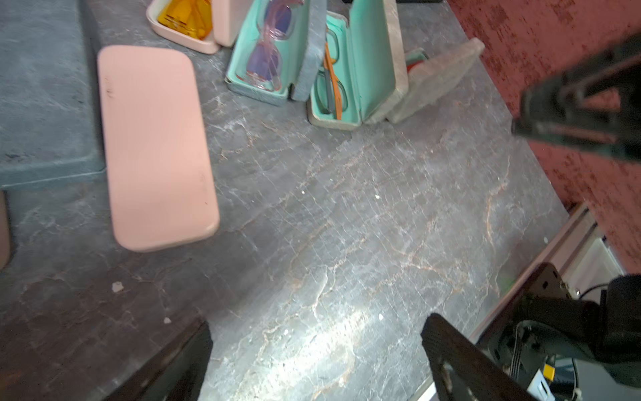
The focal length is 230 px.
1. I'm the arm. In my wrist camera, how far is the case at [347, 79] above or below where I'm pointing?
Up by 8.5 centimeters.
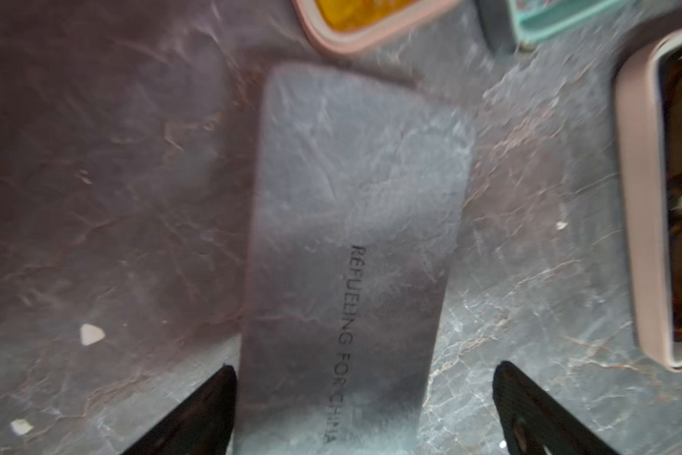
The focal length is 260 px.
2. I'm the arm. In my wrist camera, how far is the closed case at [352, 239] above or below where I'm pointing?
Up by 4.8 centimeters.
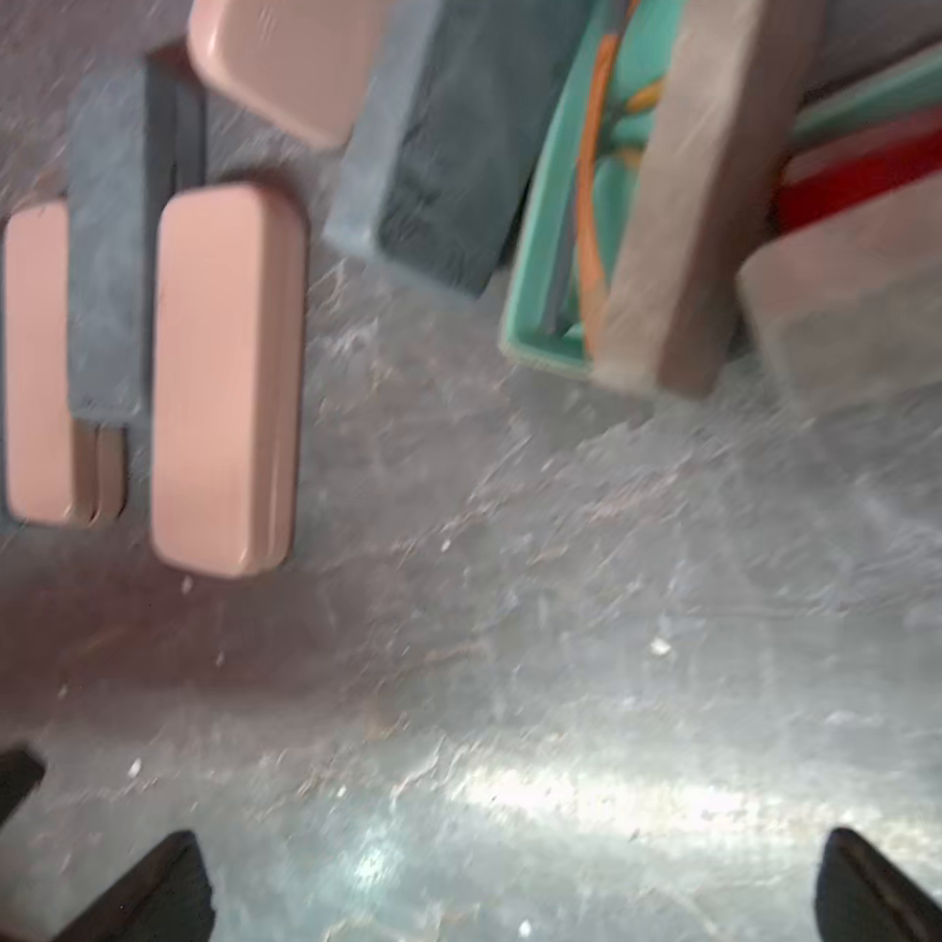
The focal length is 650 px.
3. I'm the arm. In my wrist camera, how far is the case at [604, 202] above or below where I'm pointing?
Up by 7.6 centimeters.
